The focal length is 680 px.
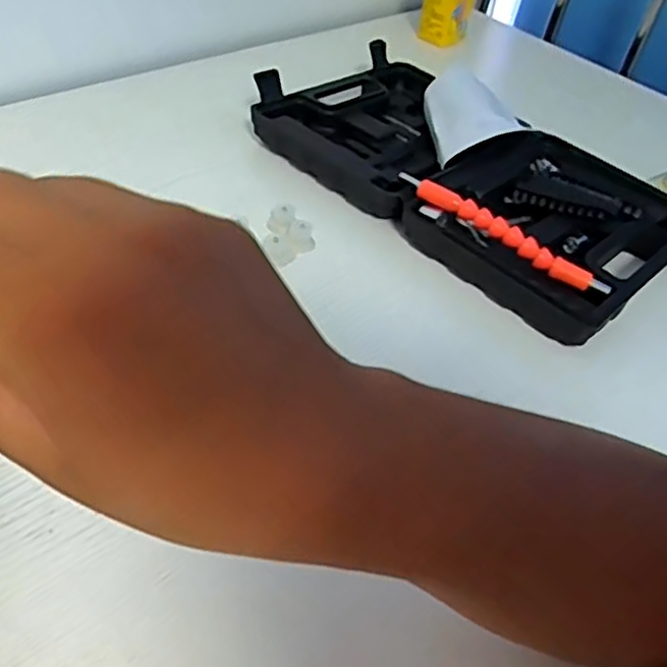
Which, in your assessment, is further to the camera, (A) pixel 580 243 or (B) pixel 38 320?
(A) pixel 580 243

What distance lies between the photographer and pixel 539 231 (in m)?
0.534

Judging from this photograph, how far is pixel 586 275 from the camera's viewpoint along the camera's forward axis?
0.462 metres

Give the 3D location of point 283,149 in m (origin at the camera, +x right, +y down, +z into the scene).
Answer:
(-0.042, -0.155, 0.561)

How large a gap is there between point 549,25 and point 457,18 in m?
0.254

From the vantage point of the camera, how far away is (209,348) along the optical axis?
134 mm

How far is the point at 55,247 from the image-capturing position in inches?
5.06

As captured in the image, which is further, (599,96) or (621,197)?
(599,96)

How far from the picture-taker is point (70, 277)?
124mm

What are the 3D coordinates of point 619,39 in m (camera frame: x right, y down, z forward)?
(0.450, -0.463, 1.041)

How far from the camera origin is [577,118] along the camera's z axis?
38.06 inches

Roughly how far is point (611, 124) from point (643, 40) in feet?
0.479

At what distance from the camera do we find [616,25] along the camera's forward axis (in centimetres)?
102.9

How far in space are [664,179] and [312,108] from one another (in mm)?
330

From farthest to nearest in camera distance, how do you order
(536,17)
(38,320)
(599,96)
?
(536,17) → (599,96) → (38,320)

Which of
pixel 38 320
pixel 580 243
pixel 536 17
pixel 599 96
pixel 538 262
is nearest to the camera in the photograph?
pixel 38 320

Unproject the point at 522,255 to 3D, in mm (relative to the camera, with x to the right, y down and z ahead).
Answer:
(133, -55, 470)

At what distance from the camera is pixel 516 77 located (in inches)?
39.52

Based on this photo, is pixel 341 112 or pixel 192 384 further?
pixel 341 112

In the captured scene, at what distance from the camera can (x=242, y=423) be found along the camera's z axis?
0.137 meters

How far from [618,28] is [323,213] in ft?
2.526

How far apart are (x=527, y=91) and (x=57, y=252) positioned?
3.288ft

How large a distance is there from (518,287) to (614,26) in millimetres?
800
